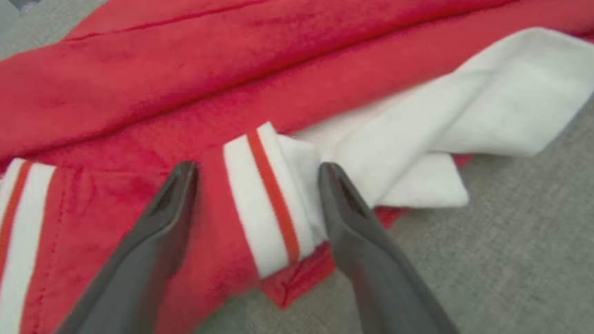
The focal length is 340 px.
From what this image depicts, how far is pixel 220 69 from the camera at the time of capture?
0.108 m

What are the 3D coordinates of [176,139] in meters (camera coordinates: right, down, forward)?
(-0.041, -0.010, 0.111)

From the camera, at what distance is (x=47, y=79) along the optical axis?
0.342 ft

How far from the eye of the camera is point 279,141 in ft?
0.332

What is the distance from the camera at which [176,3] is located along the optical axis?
0.113 m

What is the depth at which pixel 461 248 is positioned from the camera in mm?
114

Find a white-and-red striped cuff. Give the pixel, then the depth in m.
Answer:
(265, 205), 0.090 m

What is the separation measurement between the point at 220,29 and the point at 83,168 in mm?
67

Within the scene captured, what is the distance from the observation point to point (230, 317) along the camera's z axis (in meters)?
0.107

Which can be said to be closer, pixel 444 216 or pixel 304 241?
pixel 304 241

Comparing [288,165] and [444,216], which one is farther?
[444,216]

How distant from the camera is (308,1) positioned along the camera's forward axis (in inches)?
4.38

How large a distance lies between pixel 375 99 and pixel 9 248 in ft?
0.397

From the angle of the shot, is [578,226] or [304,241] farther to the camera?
[578,226]

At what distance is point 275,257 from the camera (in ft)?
0.289

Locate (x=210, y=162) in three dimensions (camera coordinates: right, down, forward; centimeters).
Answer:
(-2.6, -0.1, 9.9)

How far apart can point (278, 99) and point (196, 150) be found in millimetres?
33
